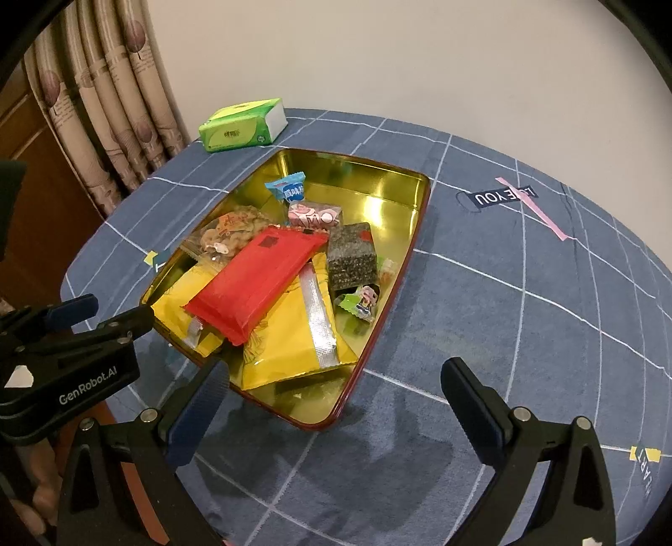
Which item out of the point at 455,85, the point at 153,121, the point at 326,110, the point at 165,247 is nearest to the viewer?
the point at 165,247

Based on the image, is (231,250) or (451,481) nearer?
(451,481)

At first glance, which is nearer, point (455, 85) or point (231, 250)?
point (231, 250)

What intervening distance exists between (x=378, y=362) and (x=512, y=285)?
151mm

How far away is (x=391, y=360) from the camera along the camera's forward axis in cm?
18.1

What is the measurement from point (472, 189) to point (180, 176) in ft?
1.487

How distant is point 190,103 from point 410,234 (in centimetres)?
82.0

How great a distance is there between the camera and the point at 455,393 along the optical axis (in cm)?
8.8

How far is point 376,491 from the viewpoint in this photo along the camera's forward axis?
0.129 m

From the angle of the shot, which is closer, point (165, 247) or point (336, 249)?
point (336, 249)

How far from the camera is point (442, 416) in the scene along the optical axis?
0.154 m

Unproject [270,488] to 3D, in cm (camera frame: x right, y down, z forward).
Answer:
(-4.4, 13.9, 13.3)

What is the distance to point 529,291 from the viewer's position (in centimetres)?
20.1

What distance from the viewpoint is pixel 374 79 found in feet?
1.172

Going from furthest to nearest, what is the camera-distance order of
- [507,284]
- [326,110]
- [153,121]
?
[153,121] → [326,110] → [507,284]

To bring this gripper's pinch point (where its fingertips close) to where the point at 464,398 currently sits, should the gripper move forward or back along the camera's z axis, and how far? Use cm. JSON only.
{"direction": "back", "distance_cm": 4.9}

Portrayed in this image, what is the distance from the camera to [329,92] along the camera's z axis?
0.415 meters

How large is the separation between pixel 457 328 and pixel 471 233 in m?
0.114

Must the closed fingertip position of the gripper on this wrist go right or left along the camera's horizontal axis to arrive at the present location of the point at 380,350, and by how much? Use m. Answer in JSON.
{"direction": "right", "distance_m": 0.033}

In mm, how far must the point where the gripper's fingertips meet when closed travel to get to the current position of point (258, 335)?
53

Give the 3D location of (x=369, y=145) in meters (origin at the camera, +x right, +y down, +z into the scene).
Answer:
(0.053, -0.212, 0.349)

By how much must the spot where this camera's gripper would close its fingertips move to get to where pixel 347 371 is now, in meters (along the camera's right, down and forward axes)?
(0.008, 0.025, 0.048)

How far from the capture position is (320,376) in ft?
0.578

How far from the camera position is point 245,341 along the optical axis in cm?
14.3

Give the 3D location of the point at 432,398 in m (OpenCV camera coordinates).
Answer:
(0.070, 0.081, 0.163)

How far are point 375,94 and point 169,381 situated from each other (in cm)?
52.8
